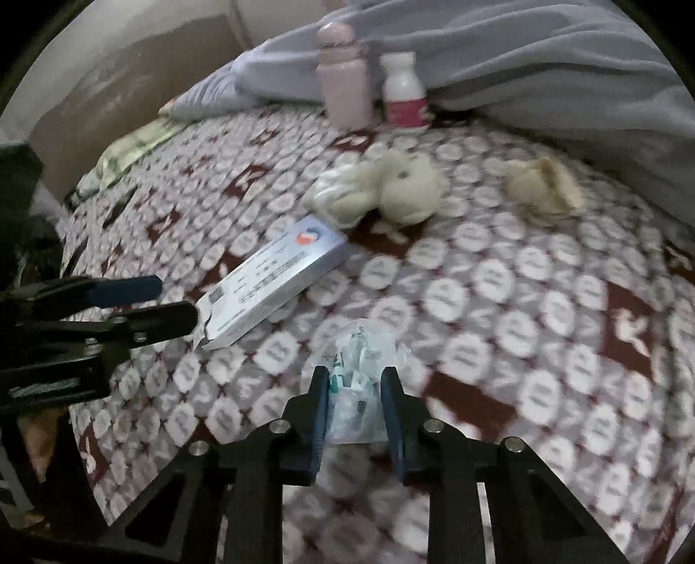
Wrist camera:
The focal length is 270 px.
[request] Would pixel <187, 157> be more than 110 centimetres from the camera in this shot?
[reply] No
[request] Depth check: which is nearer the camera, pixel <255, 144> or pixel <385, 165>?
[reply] Pixel <385, 165>
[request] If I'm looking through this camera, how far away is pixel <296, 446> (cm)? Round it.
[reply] 7 centimetres
